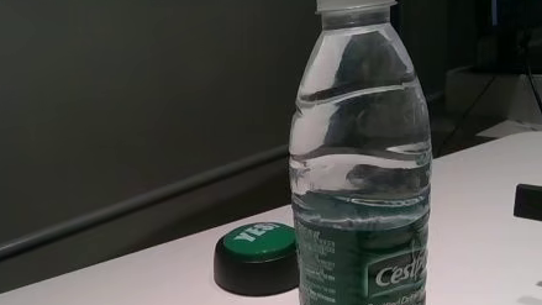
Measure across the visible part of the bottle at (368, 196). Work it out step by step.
True size ~ 6.1 cm
Endpoints: (291, 196), (430, 196)
Apparent size = 430 - 291 = 139 px
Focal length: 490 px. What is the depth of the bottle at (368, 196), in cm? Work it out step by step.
Distance from the camera = focal length * true size / apparent size = 490 * 6.1 / 139 = 21.5 cm
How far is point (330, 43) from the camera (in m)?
0.198
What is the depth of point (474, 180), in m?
0.575
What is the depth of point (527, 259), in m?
0.395
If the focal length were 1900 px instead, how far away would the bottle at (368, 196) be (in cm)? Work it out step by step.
Distance from the camera = focal length * true size / apparent size = 1900 * 6.1 / 139 = 83.4 cm
